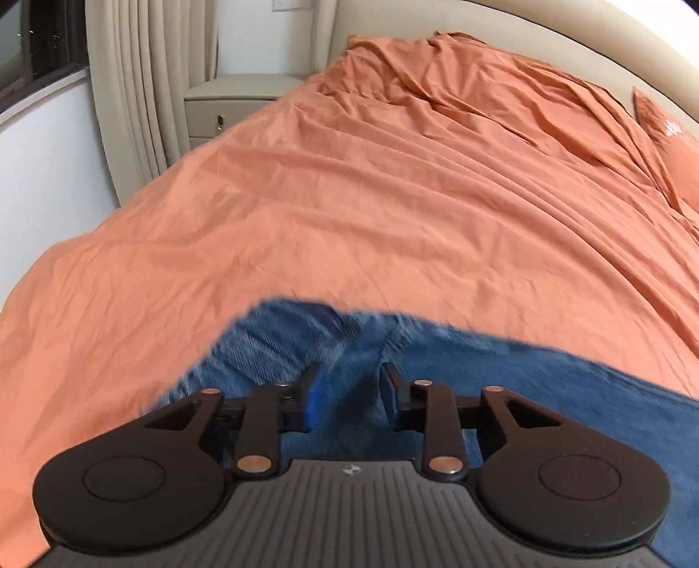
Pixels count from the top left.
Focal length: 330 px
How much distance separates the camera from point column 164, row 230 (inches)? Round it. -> That's 10 inches.
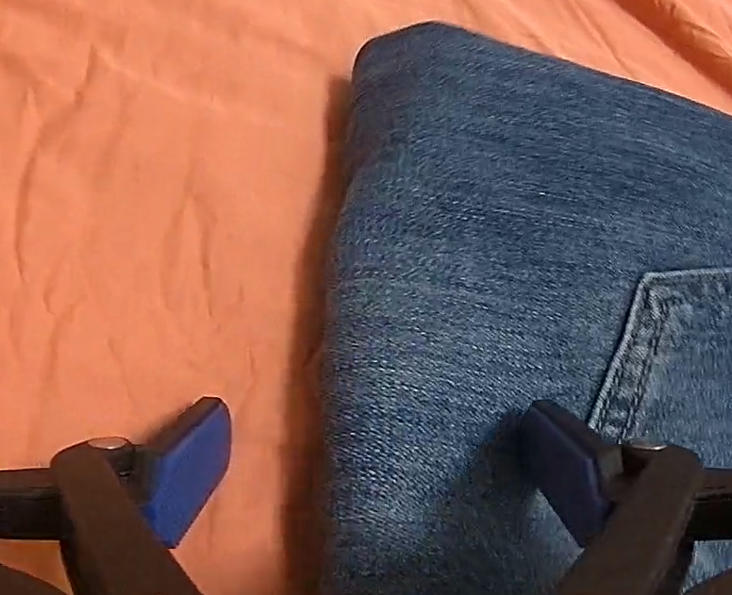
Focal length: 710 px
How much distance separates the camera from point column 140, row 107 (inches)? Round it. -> That's 7 inches.
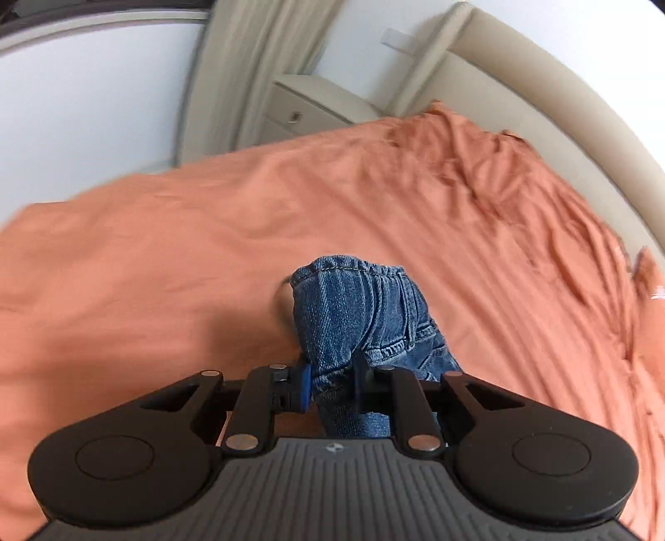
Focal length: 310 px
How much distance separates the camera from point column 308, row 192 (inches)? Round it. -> That's 17 inches.
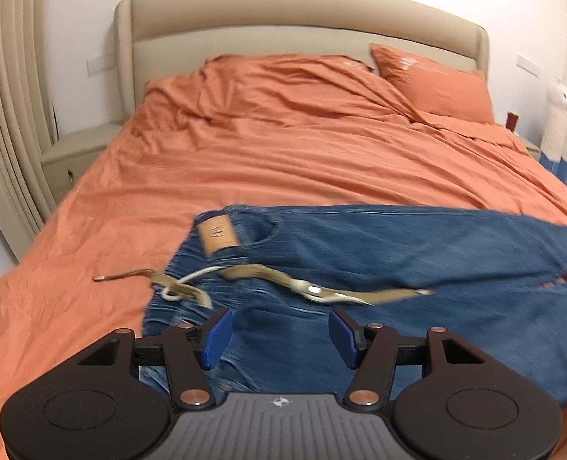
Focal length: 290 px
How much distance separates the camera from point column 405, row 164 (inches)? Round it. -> That's 26 inches.
